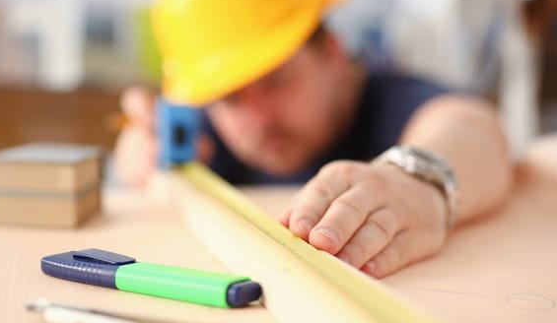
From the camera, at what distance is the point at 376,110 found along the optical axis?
133cm

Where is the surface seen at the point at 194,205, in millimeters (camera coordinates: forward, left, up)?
(737, 95, -50)

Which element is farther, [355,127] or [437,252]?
[355,127]

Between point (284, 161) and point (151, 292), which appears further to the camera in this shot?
point (284, 161)

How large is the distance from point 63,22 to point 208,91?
91 centimetres

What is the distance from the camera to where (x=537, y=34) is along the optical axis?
1.71 metres

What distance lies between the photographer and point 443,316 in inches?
16.5

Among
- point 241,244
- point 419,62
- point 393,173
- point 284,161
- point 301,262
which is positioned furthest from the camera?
point 419,62

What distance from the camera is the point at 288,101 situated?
1193 millimetres

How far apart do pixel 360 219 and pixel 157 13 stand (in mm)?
833

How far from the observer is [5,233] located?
67 centimetres

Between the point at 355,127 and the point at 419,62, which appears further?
the point at 419,62

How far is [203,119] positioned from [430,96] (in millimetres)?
572

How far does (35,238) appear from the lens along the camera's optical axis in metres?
0.65

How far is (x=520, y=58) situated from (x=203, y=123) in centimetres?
85

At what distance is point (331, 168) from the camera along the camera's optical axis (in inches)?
22.9

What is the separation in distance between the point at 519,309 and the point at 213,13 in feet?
2.47

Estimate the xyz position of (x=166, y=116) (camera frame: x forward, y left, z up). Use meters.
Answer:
(1.04, 0.18, 0.07)

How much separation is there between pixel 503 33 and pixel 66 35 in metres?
1.22

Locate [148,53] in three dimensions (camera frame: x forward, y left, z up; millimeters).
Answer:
(1893, 380, 315)

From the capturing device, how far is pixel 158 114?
1.15 metres

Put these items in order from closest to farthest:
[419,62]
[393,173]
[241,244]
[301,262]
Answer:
[301,262] < [241,244] < [393,173] < [419,62]

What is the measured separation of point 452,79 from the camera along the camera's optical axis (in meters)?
1.95
